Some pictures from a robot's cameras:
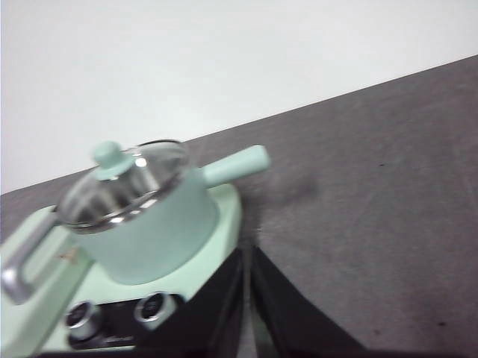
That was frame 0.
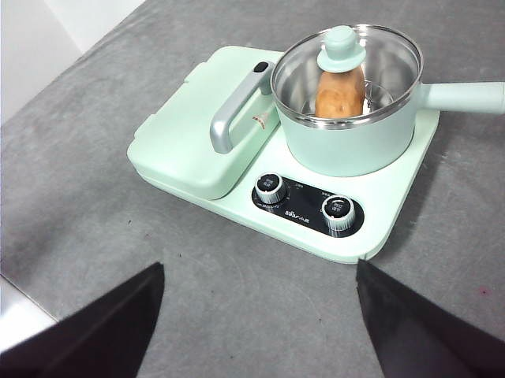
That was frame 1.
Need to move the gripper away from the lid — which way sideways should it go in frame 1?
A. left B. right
B
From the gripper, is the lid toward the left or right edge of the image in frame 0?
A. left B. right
A
